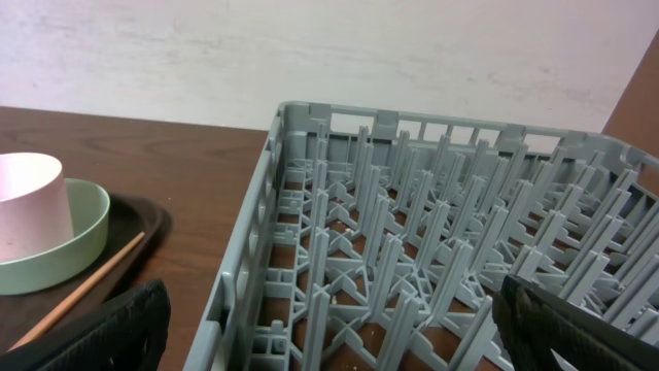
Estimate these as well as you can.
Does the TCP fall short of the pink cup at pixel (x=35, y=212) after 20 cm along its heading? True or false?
False
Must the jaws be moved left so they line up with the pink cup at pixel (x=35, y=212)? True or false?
True
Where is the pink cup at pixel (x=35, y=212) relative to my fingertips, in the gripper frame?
21.8 cm left / 5.1 cm down / 14.2 cm forward
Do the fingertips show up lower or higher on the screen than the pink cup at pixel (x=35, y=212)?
Lower
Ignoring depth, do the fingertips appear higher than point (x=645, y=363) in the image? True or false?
True
